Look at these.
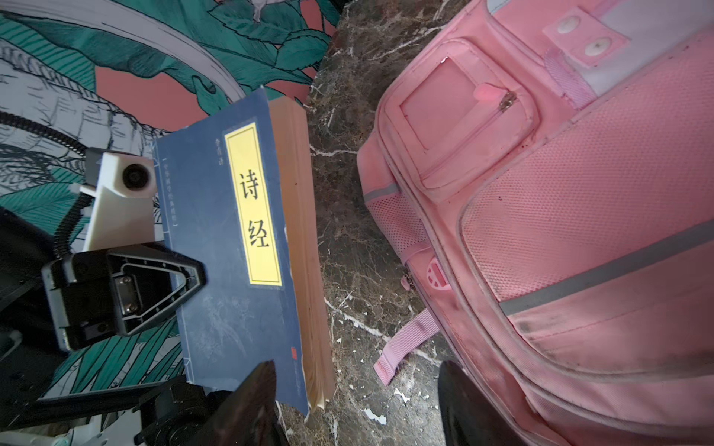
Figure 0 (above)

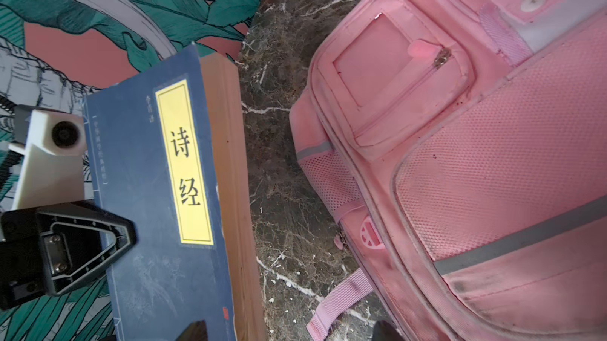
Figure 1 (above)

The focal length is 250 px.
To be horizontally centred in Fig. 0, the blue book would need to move right.
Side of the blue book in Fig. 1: left.
